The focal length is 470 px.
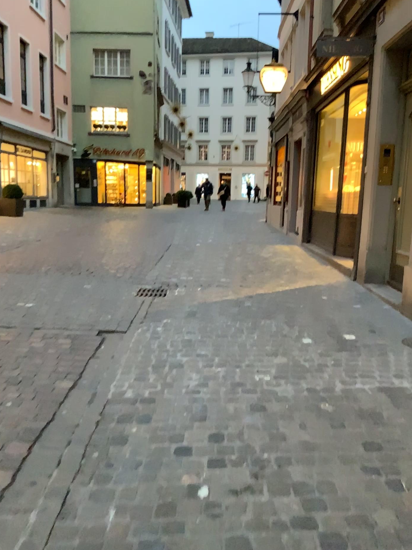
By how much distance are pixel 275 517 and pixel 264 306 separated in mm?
2881

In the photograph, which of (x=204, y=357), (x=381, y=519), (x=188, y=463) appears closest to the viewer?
(x=381, y=519)

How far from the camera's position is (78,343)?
3.57 metres

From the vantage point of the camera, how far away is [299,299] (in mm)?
4781

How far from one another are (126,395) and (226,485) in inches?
39.1

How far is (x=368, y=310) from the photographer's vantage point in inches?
176

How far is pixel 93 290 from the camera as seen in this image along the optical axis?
15.7ft

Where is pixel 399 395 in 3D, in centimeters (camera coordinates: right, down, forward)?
(114, 71, 280)

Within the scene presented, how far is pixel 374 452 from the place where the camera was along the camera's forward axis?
7.27 ft

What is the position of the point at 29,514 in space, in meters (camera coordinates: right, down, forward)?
(-0.67, 0.90, 1.80)

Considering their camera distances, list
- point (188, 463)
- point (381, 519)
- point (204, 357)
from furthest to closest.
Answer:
point (204, 357) → point (188, 463) → point (381, 519)

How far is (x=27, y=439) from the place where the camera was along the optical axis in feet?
7.55

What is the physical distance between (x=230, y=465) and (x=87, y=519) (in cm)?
65

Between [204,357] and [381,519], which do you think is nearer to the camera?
[381,519]

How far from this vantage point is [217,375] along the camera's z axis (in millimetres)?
3094

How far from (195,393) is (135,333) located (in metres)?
1.18

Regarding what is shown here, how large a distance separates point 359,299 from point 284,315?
0.93m

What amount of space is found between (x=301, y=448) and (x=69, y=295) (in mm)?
3026

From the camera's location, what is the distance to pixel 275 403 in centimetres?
270

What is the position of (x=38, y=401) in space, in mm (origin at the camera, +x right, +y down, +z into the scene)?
(-947, 716, 2681)

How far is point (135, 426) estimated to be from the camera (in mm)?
2443
